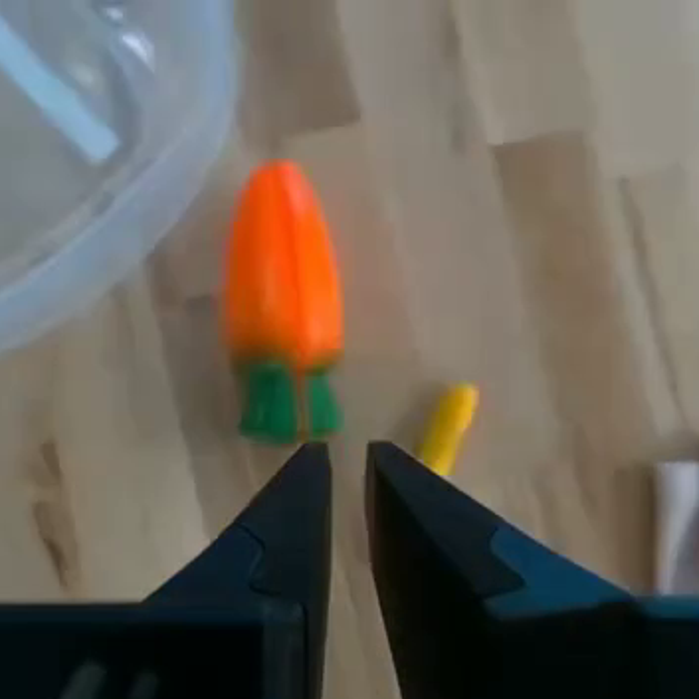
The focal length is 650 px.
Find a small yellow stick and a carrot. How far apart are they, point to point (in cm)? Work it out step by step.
Small yellow stick: pixel (454, 412), depth ~ 22.3 cm
Carrot: pixel (284, 294), depth ~ 19.7 cm
Difference in the image plane ~ 7.0 cm
Depth difference = 22.3 - 19.7 = 2.6 cm
Total distance = sqrt(difference in the image plane**2 + depth difference**2) = sqrt(7.0**2 + 2.6**2) = 7.5 cm
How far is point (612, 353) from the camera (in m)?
0.24
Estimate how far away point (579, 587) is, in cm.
6.1
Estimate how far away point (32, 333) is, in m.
0.23
